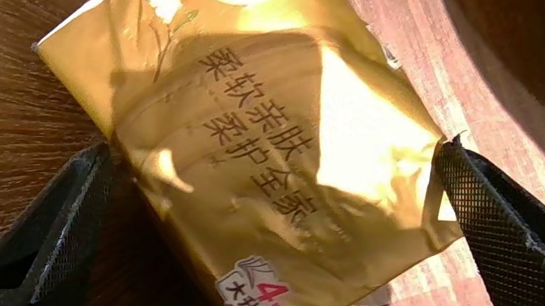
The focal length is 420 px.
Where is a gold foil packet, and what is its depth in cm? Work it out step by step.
Position in the image: (217, 61)
Edge pixels: (147, 198), (378, 43)
Size in the image = sqrt((378 - 147)^2 + (198 - 43)^2) = 278 px
True size: about 8.3 cm
Depth = focal length * true size / size in the image = 420 * 8.3 / 278 = 12.5 cm
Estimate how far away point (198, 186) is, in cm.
12.5
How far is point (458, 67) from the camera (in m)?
0.174
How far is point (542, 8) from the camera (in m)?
0.169
